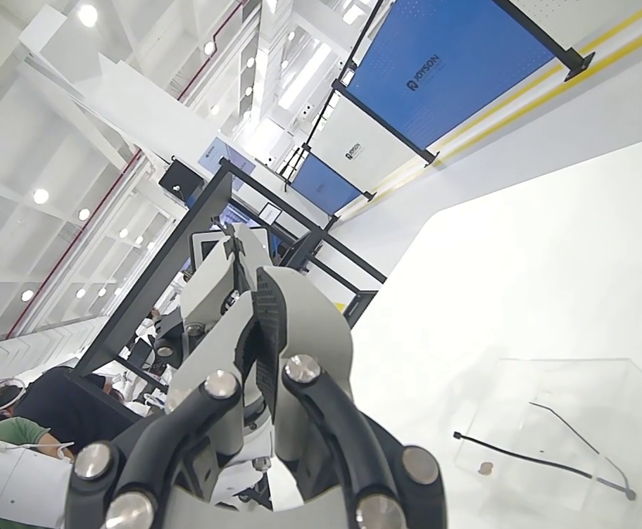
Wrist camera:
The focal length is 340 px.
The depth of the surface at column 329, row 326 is 98 millimeters.
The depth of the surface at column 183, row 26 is 3428 millimeters.
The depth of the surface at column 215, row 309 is 157 millimeters.
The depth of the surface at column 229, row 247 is 149 millimeters.
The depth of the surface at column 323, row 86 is 4396 millimeters.
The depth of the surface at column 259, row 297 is 113 millimeters.
